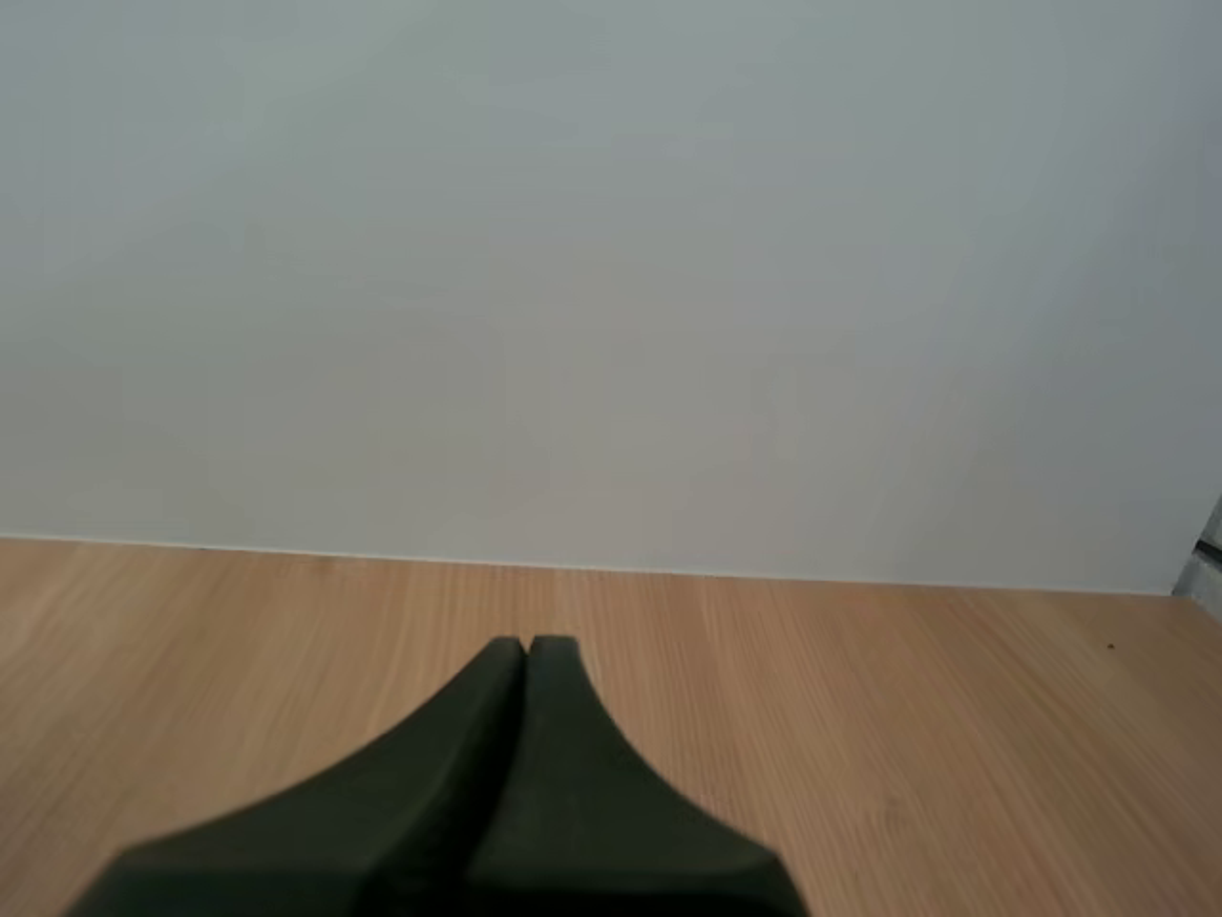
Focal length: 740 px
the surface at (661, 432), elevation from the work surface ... 9 cm
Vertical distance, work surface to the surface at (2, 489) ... 3 cm
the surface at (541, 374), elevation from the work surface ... 12 cm
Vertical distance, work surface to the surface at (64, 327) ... 12 cm
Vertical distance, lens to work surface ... 25 cm
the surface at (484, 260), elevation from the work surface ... 18 cm
